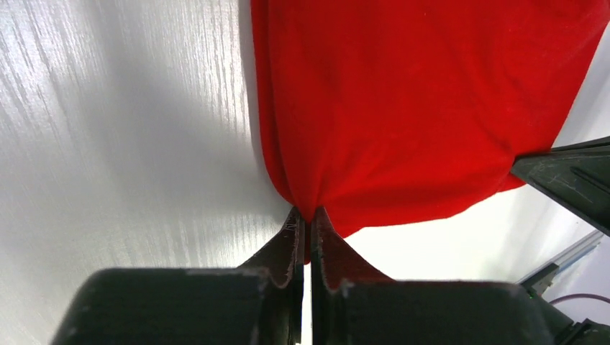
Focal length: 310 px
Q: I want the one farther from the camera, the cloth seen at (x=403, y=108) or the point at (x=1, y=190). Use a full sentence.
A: Given the cloth seen at (x=403, y=108) and the point at (x=1, y=190), the farther one from the lens is the cloth seen at (x=403, y=108).
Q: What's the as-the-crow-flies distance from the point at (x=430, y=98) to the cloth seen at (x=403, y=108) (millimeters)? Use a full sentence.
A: The estimated distance from the cloth seen at (x=403, y=108) to the point at (x=430, y=98) is 18 millimeters.
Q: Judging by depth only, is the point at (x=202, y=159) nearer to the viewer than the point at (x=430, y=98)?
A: Yes.
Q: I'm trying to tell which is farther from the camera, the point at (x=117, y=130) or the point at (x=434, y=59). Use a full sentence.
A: Seen from the camera, of the point at (x=117, y=130) and the point at (x=434, y=59) the further one is the point at (x=434, y=59).
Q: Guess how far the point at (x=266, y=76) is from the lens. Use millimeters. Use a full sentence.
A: The scene depth at the point at (x=266, y=76) is 109 millimeters.
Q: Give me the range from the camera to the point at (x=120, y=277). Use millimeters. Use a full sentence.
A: The range from the camera to the point at (x=120, y=277) is 34 millimeters.
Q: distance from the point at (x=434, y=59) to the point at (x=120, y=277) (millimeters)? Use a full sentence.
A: Between the point at (x=434, y=59) and the point at (x=120, y=277), the distance is 148 millimeters.
